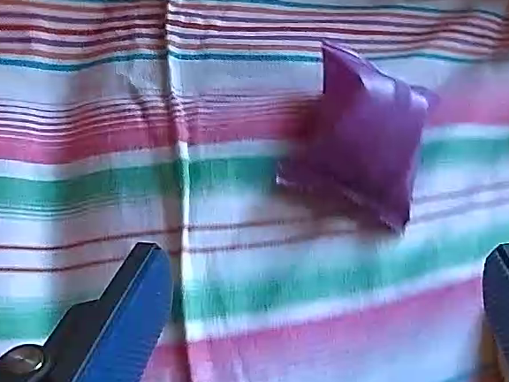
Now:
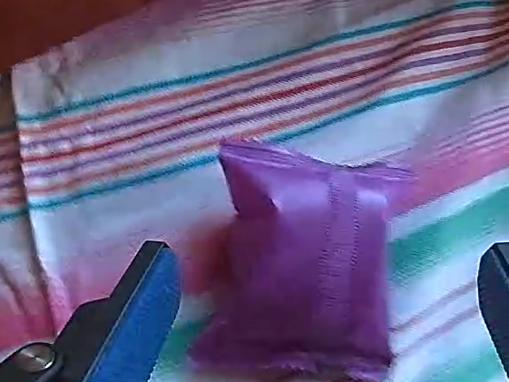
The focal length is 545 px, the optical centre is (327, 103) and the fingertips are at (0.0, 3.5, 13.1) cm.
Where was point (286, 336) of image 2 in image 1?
[347, 175]
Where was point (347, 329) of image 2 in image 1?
[385, 186]
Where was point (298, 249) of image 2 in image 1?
[371, 114]
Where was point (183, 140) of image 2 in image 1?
[285, 40]
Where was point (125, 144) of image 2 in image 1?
[243, 32]
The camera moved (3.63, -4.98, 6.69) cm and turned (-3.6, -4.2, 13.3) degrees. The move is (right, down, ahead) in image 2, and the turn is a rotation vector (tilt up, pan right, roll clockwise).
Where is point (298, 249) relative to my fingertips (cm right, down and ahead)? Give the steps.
Same point in image 1: (371, 114)
Lens distortion: small
With the camera's turn undone = (371, 114) rotated by (3.6, 4.2, -13.3) degrees = (409, 65)
Disparity in y = 65 − 249 = -184 px
Pixels from centre = 65 − 103 = -38 px
Depth = (focal length × move down − pixels from centre × move ahead) / disparity = (545 × (-4.98) − (-38) × 6.69) / (-184) = (-2714.1 − (-254.22)) / (-184) = -2459.88 / (-184) = 13.4 cm
Right of the camera = (x − centre x) × depth / focal length = (298 − 327) × 13.4 / 545 = -0.7 cm
Down from the camera = (y − centre y) × depth / focal length = (249 − 103) × 13.4 / 545 = 3.6 cm
From the fingertips = (right, down, depth) − fingertips = (-0.7, 3.6, 13.4) − (0.0, 3.5, 13.1) = (-0.7, 0.1, 0.3) cm
Is that point where the fingertips would close? yes
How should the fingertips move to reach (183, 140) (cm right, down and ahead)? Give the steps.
Same point in image 1: (285, 40)
Lens distortion: small
With the camera's turn undone = (285, 40) rotated by (3.6, 4.2, -13.3) degrees = (307, 12)
Disparity in y = 12 − 140 = -128 px
Pixels from centre = 12 − 103 = -91 px
Depth = (focal length × move down − pixels from centre × move ahead) / disparity = (545 × (-4.98) − (-91) × 6.69) / (-128) = (-2714.1 − (-608.79)) / (-128) = -2105.31 / (-128) = 16.4 cm
Right of the camera ≈ -4.5 cm
Down from the camera ≈ 1.1 cm
From the fingertips = (right, down, depth) − fingertips = (-4.5, 1.1, 16.4) − (0.0, 3.5, 13.1) = (-4.5, -2.4, 3.3) cm
Is that point where the fingertips would close? no
